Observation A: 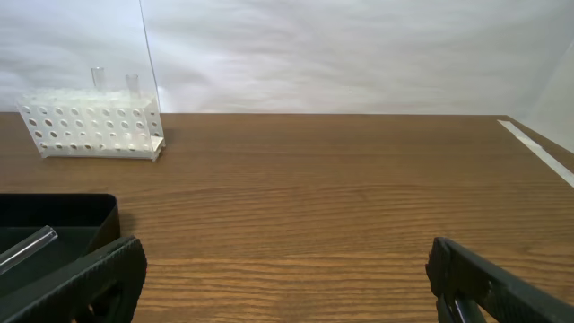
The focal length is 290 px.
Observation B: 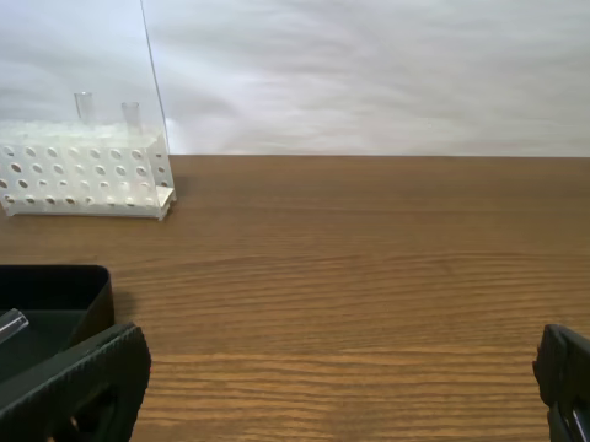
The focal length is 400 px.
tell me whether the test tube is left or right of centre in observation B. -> left
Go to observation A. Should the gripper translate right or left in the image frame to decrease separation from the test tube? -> left
